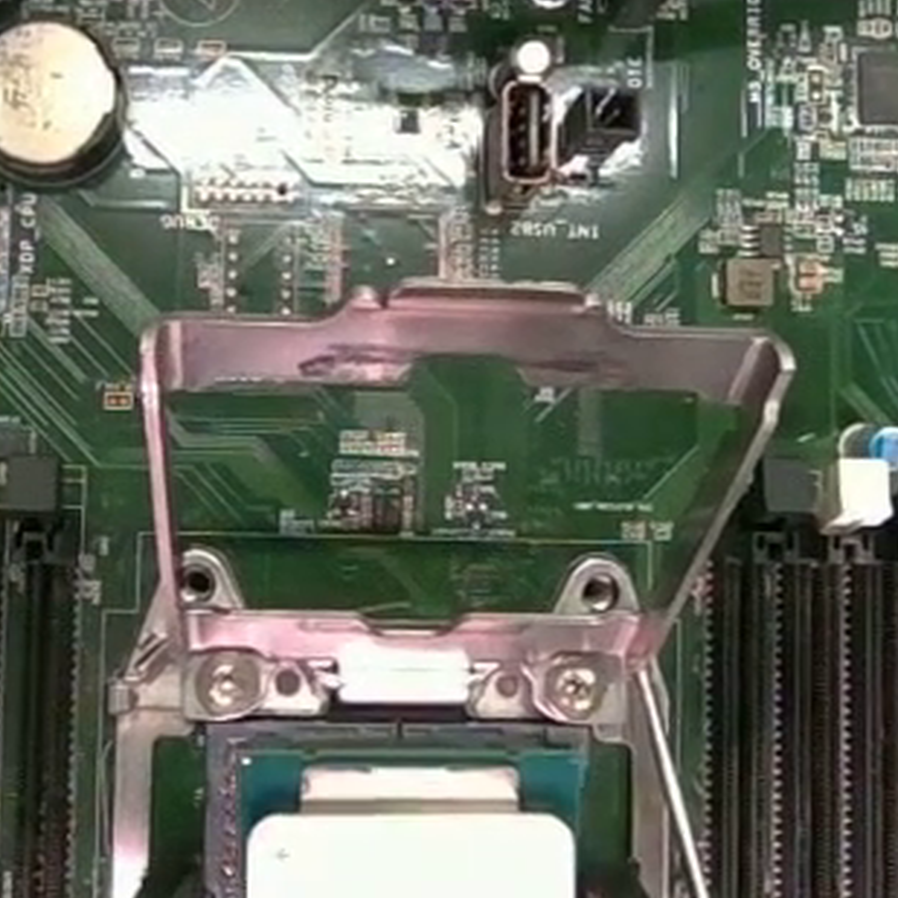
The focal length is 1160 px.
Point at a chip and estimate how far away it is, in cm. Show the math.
Position in the image: (893, 79)
Endpoints: (895, 50), (895, 126)
Size in the image = 126 - 50 = 76 px
Real size ≈ 1.1 cm
Depth = focal length * real size / size in the image = 1160 * 1.1 / 76 = 16.8 cm
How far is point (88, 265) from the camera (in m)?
0.161
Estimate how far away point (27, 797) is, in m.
0.154
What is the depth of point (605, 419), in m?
0.164
